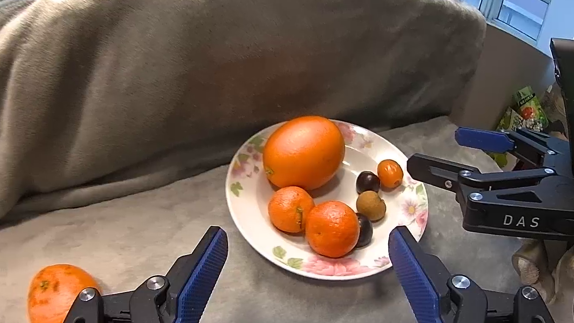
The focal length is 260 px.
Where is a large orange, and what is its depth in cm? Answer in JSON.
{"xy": [305, 151], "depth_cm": 20.9}
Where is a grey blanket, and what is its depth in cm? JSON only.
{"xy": [126, 78], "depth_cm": 15.5}
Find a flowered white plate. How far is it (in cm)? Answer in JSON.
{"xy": [248, 187], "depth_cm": 22.0}
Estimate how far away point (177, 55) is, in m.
0.163
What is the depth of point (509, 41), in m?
0.373
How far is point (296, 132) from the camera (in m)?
0.214
